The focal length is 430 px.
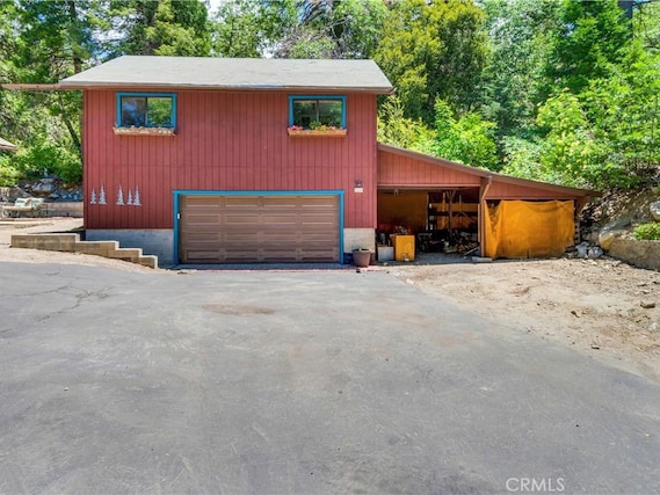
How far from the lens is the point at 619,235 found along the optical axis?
10.6 metres

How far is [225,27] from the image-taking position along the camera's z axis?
84.8ft

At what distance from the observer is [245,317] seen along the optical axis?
18.0 ft

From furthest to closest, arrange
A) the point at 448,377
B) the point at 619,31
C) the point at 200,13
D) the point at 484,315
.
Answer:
the point at 200,13 > the point at 619,31 > the point at 484,315 > the point at 448,377

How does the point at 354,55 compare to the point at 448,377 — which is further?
the point at 354,55

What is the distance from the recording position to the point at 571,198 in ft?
40.5

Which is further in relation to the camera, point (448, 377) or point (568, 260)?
point (568, 260)

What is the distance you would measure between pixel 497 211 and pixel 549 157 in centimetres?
293

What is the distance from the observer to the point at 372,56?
2558 cm

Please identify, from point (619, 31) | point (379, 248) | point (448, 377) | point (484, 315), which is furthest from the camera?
point (619, 31)

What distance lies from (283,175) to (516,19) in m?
23.3

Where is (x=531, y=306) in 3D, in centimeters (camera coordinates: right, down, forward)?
(314, 92, 665)

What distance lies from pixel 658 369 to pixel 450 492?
3254mm

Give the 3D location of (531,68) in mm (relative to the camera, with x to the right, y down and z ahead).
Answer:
(11749, -10393, 24907)

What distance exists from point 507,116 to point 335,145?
54.6 ft

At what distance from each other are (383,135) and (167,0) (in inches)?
528

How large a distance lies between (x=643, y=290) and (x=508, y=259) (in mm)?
4588

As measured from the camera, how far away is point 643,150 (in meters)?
10.7

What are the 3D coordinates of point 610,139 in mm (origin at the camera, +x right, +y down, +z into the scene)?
(7429, -2854, 11272)

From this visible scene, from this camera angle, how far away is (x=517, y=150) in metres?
18.6

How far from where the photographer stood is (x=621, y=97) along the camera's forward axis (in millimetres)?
11135

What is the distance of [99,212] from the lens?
11.3 metres
